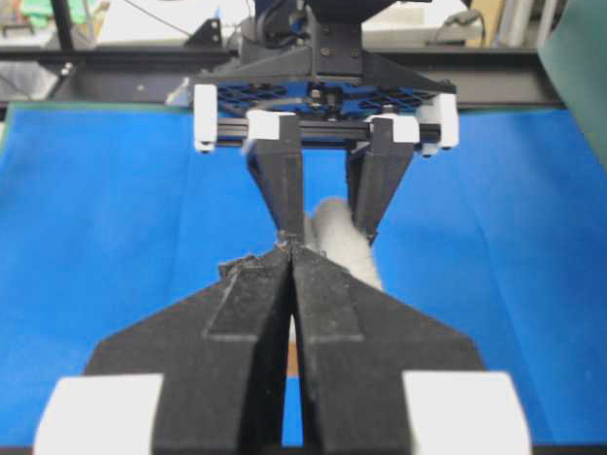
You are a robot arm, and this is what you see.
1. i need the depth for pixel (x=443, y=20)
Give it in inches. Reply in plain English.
The distance between the lens and pixel (x=443, y=20) is 42.7 inches.
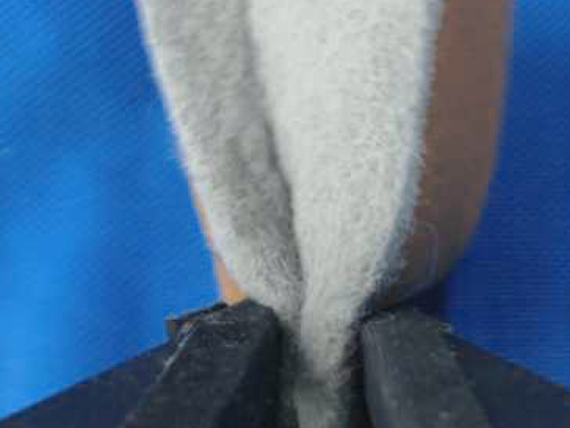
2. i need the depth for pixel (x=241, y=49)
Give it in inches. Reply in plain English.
The distance between the lens and pixel (x=241, y=49) is 6.1 inches.
